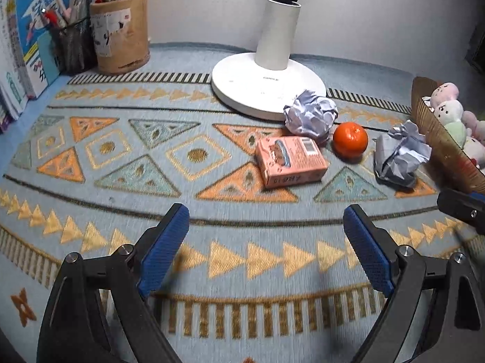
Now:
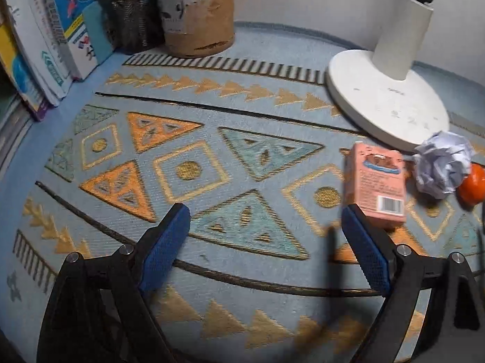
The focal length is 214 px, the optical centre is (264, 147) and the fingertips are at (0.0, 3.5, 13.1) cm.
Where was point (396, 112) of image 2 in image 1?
[265, 93]
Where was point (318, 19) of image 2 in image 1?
[217, 34]
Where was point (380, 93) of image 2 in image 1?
[254, 81]
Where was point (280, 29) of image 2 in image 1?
[188, 46]
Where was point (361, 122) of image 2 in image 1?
[232, 104]
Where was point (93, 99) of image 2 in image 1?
[45, 111]
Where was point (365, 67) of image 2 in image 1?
[245, 65]
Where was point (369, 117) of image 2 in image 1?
[236, 99]
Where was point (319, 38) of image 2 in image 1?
[217, 49]
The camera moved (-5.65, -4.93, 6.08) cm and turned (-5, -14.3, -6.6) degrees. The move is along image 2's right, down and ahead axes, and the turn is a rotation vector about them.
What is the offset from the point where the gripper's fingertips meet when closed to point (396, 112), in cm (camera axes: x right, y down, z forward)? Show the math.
Same point in image 1: (265, 93)
Lens distortion: too large to triangulate
Depth ≈ 17.5 cm
Right of the camera ≈ 12.7 cm
Down from the camera ≈ -3.4 cm
Offset = (right, down, depth) - fingertips = (12.7, -3.4, 17.5) - (0.0, 3.5, 13.1) = (12.7, -6.9, 4.4) cm
Would closing now pinch that exact spot? no
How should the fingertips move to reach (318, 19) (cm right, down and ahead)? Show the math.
Same point in image 1: (217, 34)
Lens distortion: too large to triangulate
Depth ≈ 25.4 cm
Right of the camera ≈ 7.6 cm
Down from the camera ≈ -18.0 cm
Offset = (right, down, depth) - fingertips = (7.6, -18.0, 25.4) - (0.0, 3.5, 13.1) = (7.6, -21.5, 12.3) cm
Would closing now pinch that exact spot? no
